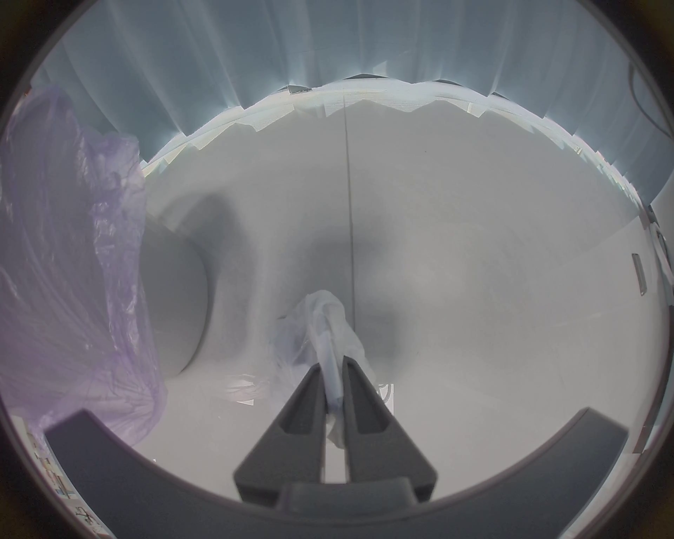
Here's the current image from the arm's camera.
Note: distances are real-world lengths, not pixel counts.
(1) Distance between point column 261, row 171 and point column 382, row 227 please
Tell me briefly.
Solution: About 206mm.
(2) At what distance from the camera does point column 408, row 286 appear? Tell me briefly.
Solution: 156mm.
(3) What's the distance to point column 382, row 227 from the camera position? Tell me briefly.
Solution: Its depth is about 181mm.
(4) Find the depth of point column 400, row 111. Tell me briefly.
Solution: The depth is 270mm.
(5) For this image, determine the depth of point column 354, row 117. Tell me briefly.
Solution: Point column 354, row 117 sits about 275mm away.
